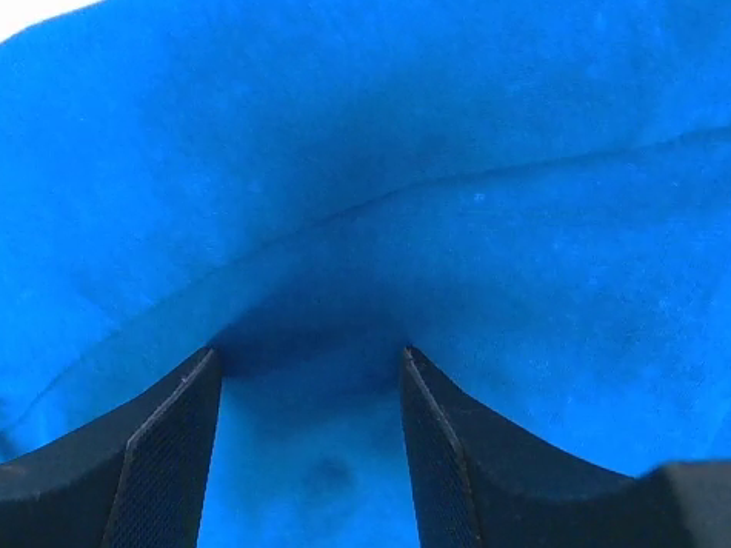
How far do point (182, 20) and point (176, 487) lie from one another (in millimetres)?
94

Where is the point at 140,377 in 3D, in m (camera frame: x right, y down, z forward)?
(-0.061, 0.028, 0.161)

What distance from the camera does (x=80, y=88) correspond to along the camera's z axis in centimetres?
13.1

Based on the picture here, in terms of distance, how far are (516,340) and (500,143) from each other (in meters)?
0.049

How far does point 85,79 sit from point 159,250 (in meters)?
0.043

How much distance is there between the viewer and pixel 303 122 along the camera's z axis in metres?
0.135

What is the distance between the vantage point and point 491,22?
4.98 inches

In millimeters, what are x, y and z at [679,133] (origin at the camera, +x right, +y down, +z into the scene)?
(68, -31, 135)

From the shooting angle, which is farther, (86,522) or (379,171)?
(379,171)

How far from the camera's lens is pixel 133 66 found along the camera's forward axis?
0.425 ft

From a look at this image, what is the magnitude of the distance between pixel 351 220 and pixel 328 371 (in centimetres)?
4.1

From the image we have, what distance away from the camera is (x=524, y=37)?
0.127 metres

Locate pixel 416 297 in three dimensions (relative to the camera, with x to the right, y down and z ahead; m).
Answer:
(0.012, 0.006, 0.148)

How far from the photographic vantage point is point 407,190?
0.142 meters

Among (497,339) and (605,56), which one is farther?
(497,339)

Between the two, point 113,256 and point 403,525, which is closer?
point 113,256

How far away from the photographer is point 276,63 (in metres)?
0.130

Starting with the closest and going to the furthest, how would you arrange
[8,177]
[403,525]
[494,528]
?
1. [494,528]
2. [8,177]
3. [403,525]

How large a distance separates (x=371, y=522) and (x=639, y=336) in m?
0.089

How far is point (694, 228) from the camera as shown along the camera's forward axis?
0.141 meters

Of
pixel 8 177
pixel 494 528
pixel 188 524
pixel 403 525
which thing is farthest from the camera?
pixel 403 525

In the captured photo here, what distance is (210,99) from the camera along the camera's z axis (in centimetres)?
13.3

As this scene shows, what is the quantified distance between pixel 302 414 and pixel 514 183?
0.265 ft
